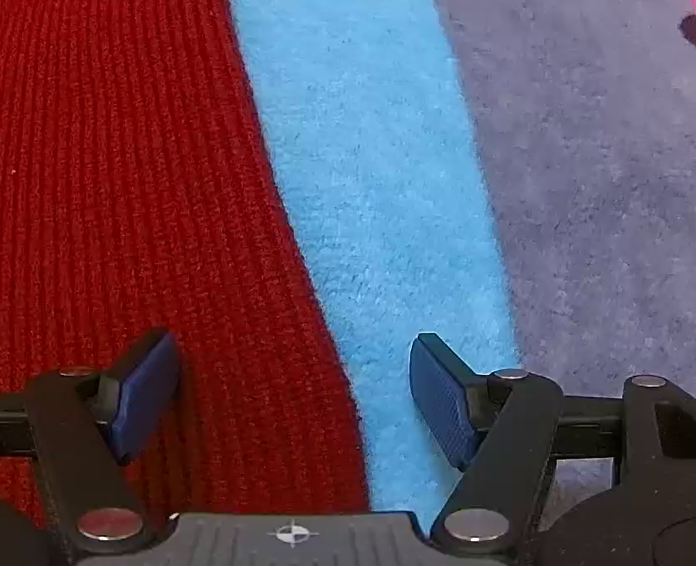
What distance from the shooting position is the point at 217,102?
204mm

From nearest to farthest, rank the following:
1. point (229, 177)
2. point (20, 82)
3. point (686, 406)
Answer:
point (686, 406) → point (229, 177) → point (20, 82)

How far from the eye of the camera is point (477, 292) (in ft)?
0.594

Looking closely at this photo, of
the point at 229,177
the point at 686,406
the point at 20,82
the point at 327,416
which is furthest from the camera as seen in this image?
the point at 20,82

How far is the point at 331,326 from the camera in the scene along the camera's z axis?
179 mm

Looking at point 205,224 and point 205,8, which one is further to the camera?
point 205,8

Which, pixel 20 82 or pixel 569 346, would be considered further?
pixel 20 82

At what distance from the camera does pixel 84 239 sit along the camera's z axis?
183 mm

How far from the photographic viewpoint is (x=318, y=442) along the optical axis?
0.456 feet

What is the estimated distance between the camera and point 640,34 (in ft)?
0.730

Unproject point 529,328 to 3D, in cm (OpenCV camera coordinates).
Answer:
(5.2, 1.4, 17.5)

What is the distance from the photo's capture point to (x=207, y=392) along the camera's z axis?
0.144 metres

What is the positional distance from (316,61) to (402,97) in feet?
0.122

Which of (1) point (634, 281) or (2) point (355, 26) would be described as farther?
(2) point (355, 26)

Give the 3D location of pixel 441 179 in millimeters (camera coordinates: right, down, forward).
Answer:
(30, -33, 198)

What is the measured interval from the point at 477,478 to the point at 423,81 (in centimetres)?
17.4

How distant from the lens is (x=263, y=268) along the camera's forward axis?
0.528 feet

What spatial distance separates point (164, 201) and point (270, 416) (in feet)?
0.271

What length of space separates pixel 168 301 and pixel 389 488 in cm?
7.3

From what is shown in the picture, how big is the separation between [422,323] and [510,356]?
0.089 ft

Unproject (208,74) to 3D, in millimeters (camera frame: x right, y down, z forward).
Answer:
(-50, -74, 210)

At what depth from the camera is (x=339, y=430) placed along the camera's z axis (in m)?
0.141

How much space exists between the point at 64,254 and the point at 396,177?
0.109 metres
